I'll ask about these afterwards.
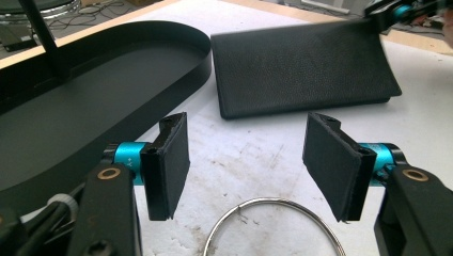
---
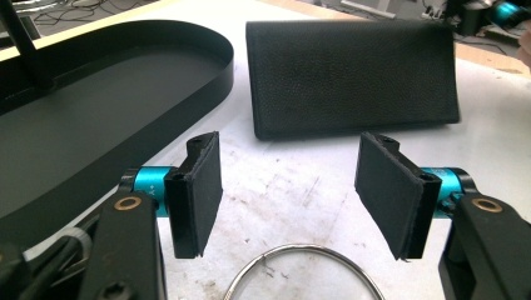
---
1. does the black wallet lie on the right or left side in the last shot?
Right
